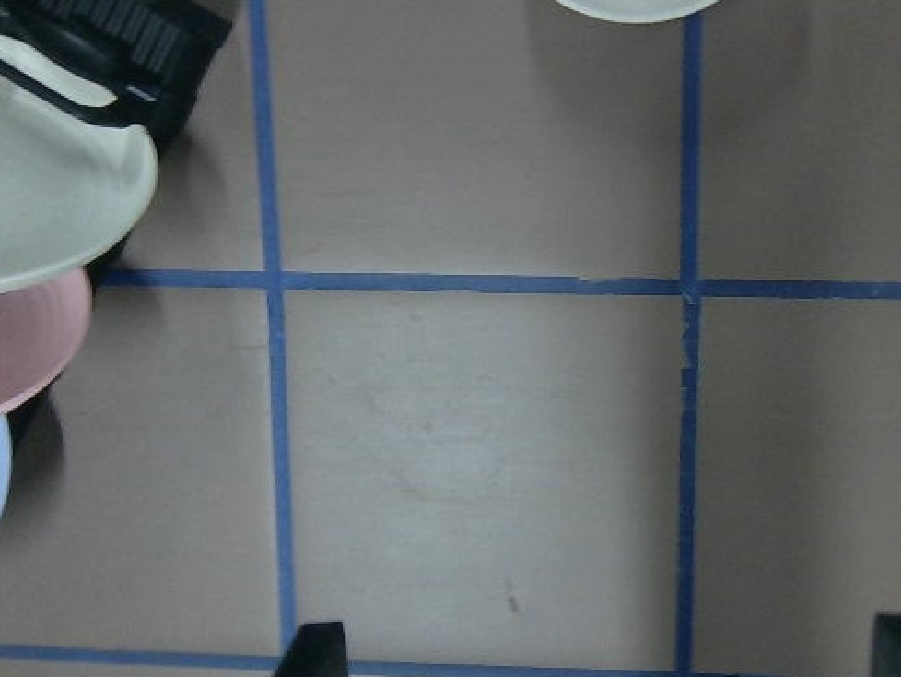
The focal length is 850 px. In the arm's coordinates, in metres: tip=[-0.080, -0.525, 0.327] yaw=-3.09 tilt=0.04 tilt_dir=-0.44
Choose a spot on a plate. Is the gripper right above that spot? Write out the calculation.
Plate: pixel (10, 344)
Spot straight below the gripper: (581, 373)
Offset right in the picture ≈ -0.288 m
Offset up in the picture ≈ 0.031 m
Picture right, in the arm's axes = (cos(yaw), sin(yaw)) = (cos(-3.09), sin(-3.09)) = (-0.999, -0.052)
Picture up, in the arm's axes = (-sin(yaw), cos(yaw)) = (0.052, -0.999)
Move = offset right · picture right + offset up · picture up = -0.288 · (-0.999, -0.052) + 0.031 · (0.052, -0.999) = (0.289, -0.016) m
Goal = tip + move = (-0.080, -0.525) + (0.289, -0.016) = (0.209, -0.541) m
Length of the move = √(0.289² + (-0.016)²) = 0.289 m
Lined up (within 0.02 m)? 0.289 ≥ 0.02, so no
